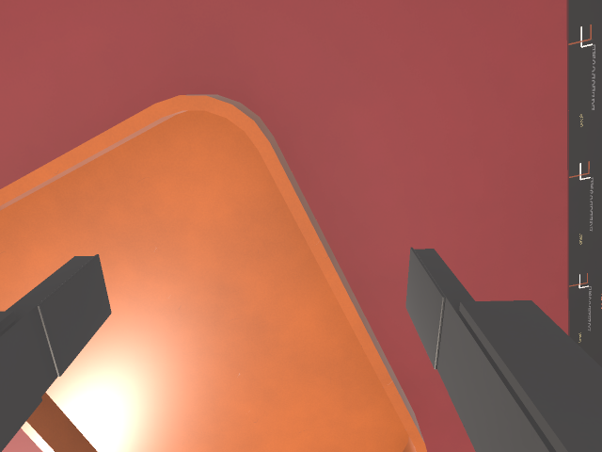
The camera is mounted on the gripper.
- depth of point <342, 318>
I need it in centimetres. Just the number.
= 22
- Please give distance of the tray seen at <199, 296> from point <575, 24>. I need it in centimetres. Just the number.
= 86
- Checking: how far is the tray seen at <199, 296> from my camera right now in centimetres? Just the number.
= 22
- Which of point <134, 66> and point <557, 243> is the camera farther from?
= point <557, 243>
- Point <375, 193> nearer to the lens than point <575, 24>? Return a boolean.
= True
- Tell me the distance from the viewpoint to point <270, 56>. I need it in centimetres. Just the number.
= 18
- I want to know how far point <20, 107> is from the camera. I need it in centimetres. Just the number.
= 19
